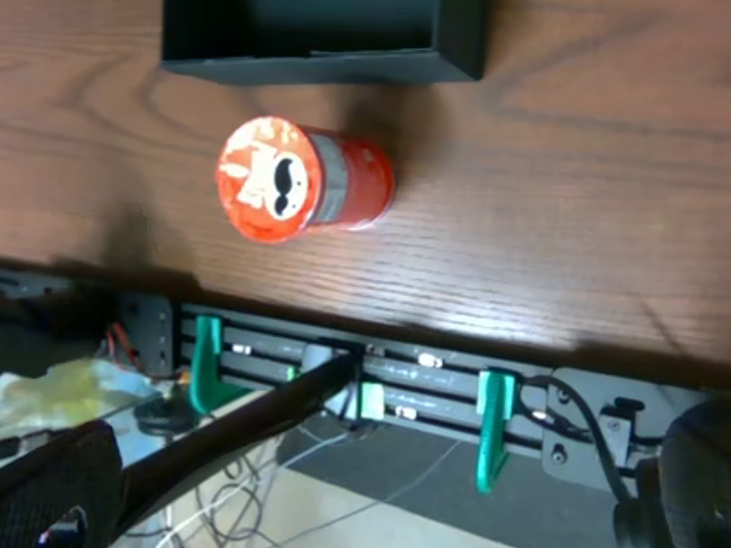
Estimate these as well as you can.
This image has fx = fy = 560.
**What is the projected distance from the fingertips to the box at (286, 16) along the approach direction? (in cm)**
37.6 centimetres

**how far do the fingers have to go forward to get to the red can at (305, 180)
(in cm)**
22.5 centimetres

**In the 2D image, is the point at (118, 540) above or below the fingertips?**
below

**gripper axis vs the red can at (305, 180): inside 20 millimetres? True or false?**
false

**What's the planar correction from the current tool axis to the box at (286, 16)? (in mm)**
left: 73 millimetres; up: 61 millimetres

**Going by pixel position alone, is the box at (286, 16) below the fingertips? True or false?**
false

